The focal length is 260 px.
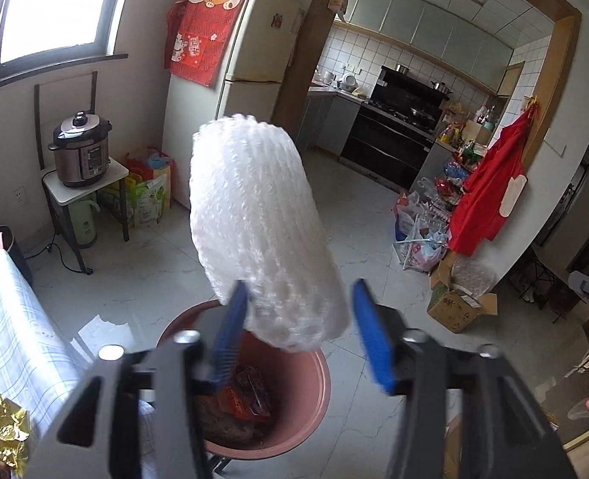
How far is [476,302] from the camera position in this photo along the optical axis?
1320mm

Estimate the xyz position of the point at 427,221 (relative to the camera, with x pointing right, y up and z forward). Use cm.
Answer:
(105.1, 13.4, 189.8)

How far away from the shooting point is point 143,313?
1.001 meters

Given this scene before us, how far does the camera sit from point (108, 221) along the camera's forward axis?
1.276m

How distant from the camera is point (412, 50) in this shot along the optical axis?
2.246 meters

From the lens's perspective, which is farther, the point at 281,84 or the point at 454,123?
the point at 454,123

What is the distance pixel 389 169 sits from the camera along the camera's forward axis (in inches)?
109.72

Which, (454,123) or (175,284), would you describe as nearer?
(175,284)

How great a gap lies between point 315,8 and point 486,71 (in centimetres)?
221.5

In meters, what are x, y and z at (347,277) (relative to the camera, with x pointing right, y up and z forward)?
(0.320, -0.235, 1.585)

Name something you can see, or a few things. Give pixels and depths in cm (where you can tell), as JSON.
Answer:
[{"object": "white foam net", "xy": [258, 230]}, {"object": "red bin", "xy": [300, 401], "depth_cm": 39.4}, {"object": "tabletop", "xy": [5, 311]}]

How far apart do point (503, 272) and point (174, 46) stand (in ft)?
8.139

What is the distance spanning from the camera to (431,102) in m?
2.502

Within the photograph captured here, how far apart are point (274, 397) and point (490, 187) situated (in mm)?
1503

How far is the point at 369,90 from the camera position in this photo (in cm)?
285.9

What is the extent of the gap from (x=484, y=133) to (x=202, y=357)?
9.158 ft

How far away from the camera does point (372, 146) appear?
8.973 feet

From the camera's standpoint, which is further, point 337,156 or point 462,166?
point 337,156
